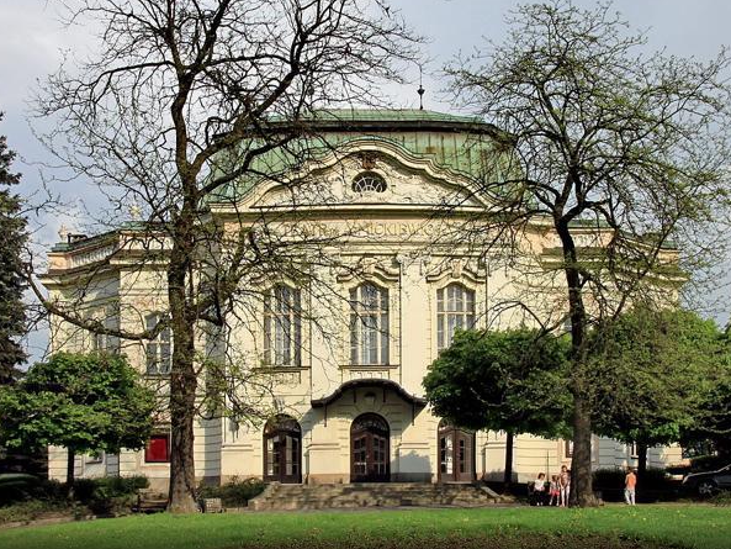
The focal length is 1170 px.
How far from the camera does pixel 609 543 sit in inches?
645

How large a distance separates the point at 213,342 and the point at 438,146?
89.3 ft

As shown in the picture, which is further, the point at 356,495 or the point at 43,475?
the point at 43,475

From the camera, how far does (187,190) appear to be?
20.3 m

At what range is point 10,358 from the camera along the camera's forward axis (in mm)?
44610

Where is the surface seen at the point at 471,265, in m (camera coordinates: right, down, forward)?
(4.01, -0.33, 44.42)

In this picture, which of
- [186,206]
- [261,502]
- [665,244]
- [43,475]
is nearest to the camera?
[186,206]

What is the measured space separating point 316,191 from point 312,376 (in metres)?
22.6

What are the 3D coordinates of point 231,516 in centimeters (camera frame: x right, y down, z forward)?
(-231, 415, 2016)

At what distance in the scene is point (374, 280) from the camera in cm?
4400

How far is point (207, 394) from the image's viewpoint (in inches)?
783

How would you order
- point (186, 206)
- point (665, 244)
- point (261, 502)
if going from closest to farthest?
point (186, 206) → point (665, 244) → point (261, 502)

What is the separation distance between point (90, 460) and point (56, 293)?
7219mm

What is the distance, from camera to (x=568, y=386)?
952 inches

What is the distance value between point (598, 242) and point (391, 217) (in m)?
16.3

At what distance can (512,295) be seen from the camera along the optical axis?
1783 inches

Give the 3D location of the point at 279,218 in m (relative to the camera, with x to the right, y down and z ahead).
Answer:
(-1.60, -1.03, 21.75)

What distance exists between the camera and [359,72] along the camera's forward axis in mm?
20020

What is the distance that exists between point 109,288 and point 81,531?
3158 cm

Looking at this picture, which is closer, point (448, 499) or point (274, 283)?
point (274, 283)

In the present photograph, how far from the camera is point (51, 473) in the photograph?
50.5 m

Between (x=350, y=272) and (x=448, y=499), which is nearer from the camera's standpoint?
(x=350, y=272)

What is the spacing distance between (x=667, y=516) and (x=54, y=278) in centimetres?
3370
